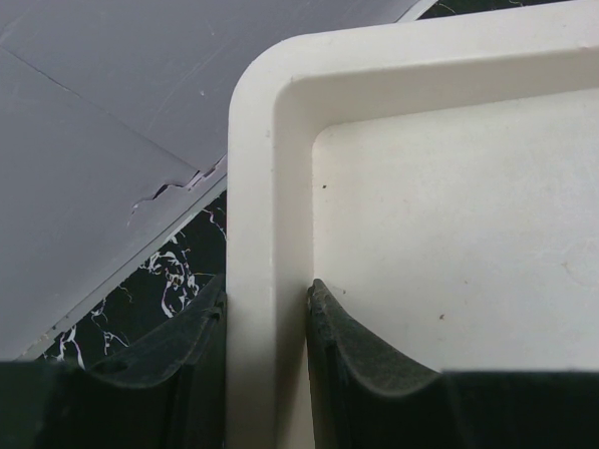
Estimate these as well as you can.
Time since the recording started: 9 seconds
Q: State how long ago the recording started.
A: The recording started 9 seconds ago.
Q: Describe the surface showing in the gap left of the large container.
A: It is a black surface with white, marble-like veins.
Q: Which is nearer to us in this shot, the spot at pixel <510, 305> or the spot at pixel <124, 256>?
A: the spot at pixel <510, 305>
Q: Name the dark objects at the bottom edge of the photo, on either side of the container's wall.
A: Black gripper fingers
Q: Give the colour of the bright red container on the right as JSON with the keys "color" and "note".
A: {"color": "off-white", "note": "The container on the right is not bright red."}
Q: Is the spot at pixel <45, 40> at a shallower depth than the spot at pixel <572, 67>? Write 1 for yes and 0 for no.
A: 0
